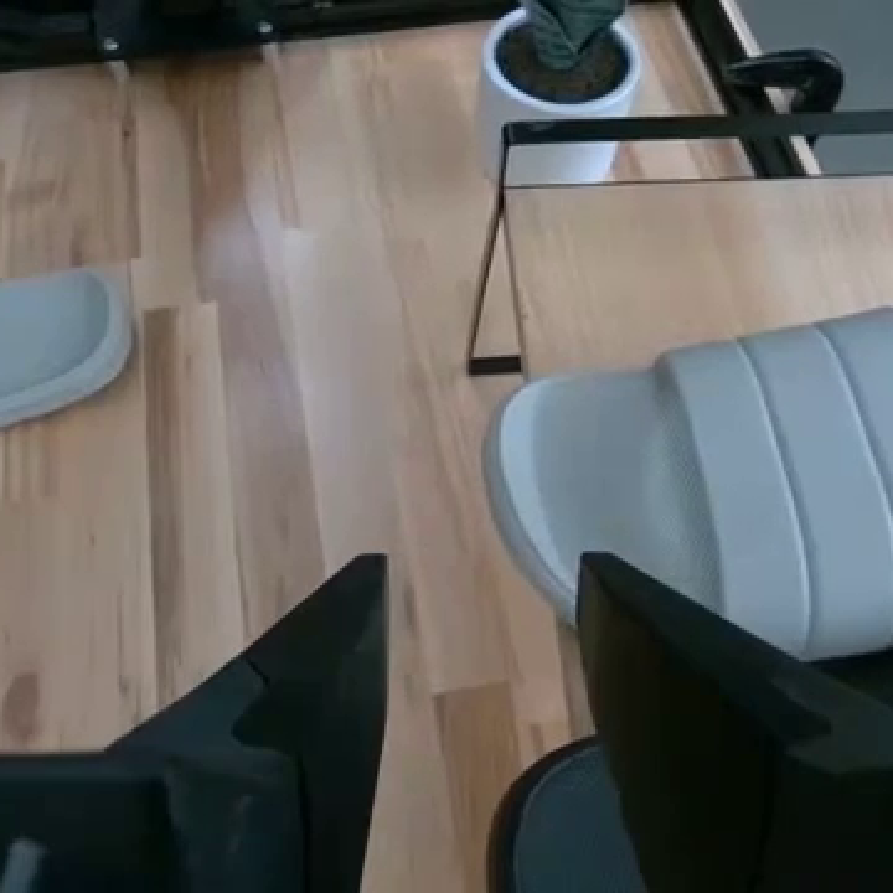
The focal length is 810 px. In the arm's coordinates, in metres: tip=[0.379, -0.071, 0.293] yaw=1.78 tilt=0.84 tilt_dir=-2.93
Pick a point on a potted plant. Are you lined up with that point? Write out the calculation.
Potted plant: at (564, 50)
Where the gripper would land if lowered vertically: (436, 789)
Error right in the picture: about 0.073 m
Error up in the picture: about 0.387 m
Picture right, in the arm's axes = (cos(yaw), sin(yaw)) = (cos(1.78), sin(1.78)) = (-0.208, 0.978)
Picture up, in the arm's axes = (-sin(yaw), cos(yaw)) = (-0.978, -0.208)
Move = error right * picture right + error up * picture up = 0.073 * (-0.208, 0.978) + 0.387 * (-0.978, -0.208) = (-0.394, -0.009) m
Target = tip + move = (0.379, -0.071) + (-0.394, -0.009) = (-0.015, -0.080) m
Length of the move = sqrt((-0.394)^2 + (-0.009)^2) = 0.394 m
Lined up (within 0.02 m)? 0.394 >= 0.02, so no
